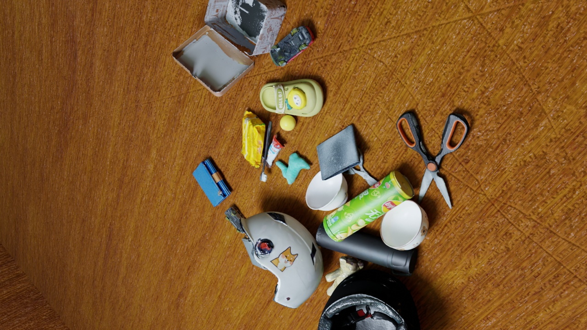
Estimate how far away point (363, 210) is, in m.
0.929
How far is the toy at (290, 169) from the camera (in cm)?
111.1
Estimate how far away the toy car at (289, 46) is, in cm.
98.1
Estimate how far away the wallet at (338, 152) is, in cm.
99.5
